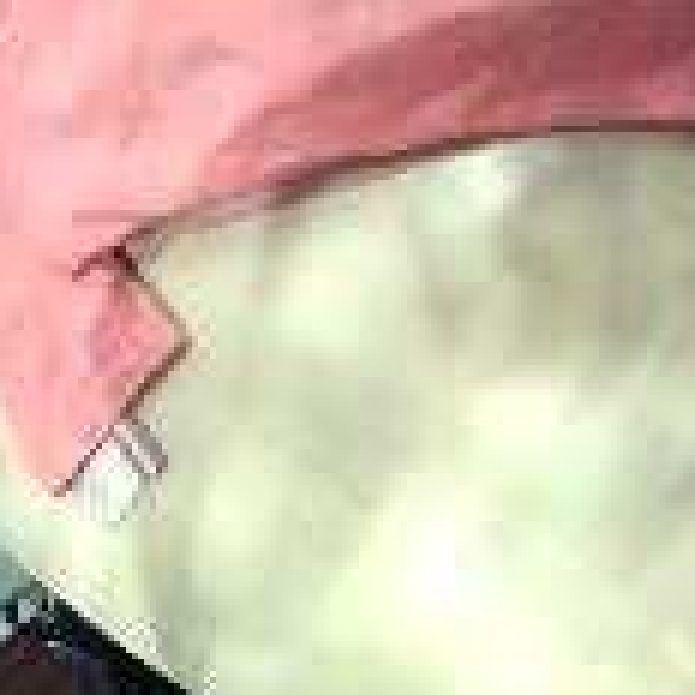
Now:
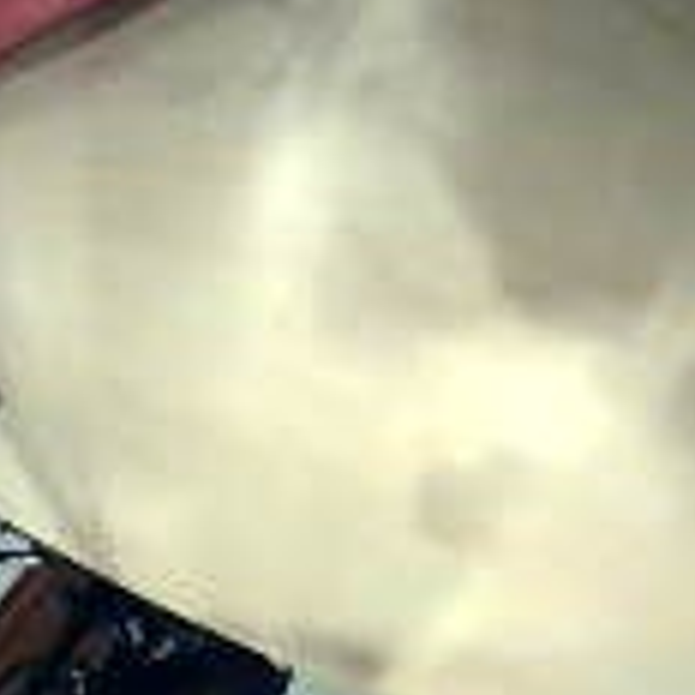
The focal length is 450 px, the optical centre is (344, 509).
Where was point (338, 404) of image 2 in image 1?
[393, 633]
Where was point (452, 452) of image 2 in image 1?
[443, 662]
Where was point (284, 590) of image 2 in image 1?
out of view
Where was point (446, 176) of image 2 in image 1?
[460, 568]
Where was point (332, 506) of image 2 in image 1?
[375, 675]
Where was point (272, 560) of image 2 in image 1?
out of view
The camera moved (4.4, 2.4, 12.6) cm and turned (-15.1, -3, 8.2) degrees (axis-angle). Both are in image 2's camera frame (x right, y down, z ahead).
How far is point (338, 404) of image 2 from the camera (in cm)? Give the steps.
Same point in image 1: (393, 633)
Lens distortion: small
With the camera's turn undone = (393, 633) rotated by (15.1, 3, -8.2) degrees = (423, 503)
Shift in y = 503 - 404 = 99 px
Pixels from centre = 503 - 509 = -6 px
Depth = (focal length · move down - pixels from centre · move ahead) / shift = (450 · 2.4 - (-6) · 12.6) / 99 = (1080 - (-75.6)) / 99 = 1155.6 / 99 = 11.7 cm
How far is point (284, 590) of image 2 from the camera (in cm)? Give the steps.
Same point in image 1: out of view, so can't triangulate
Depth by eye ≈ 18.4 cm
